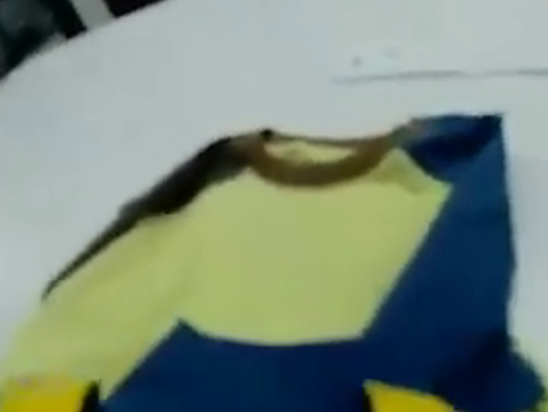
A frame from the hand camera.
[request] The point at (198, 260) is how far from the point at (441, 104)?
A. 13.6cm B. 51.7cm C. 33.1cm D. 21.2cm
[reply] D
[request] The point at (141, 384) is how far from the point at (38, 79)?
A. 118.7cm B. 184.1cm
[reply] A
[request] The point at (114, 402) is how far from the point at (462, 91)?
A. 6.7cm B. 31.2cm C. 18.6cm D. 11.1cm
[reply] B
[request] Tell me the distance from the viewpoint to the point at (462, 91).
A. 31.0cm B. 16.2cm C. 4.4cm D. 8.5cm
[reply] A
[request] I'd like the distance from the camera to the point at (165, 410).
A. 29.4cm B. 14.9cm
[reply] B
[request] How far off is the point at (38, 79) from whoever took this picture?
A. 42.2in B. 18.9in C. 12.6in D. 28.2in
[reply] A
